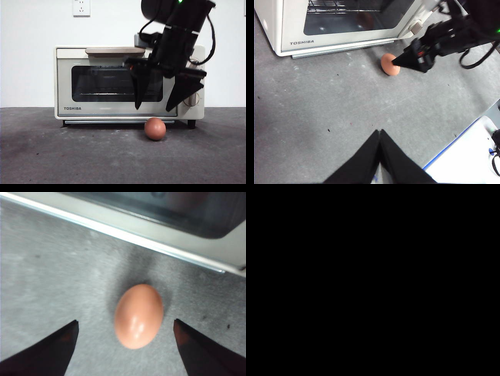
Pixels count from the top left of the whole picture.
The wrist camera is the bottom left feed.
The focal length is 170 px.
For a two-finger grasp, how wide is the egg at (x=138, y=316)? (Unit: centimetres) approximately 4 cm
